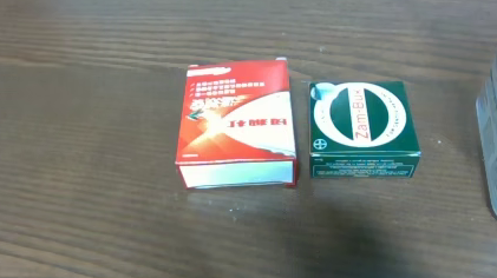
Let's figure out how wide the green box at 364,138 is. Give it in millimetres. 60 millimetres
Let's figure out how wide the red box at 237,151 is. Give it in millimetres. 69 millimetres
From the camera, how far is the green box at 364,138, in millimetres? 226 millimetres
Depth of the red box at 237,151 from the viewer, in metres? 0.226 metres
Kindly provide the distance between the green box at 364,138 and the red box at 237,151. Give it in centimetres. 7.5 centimetres
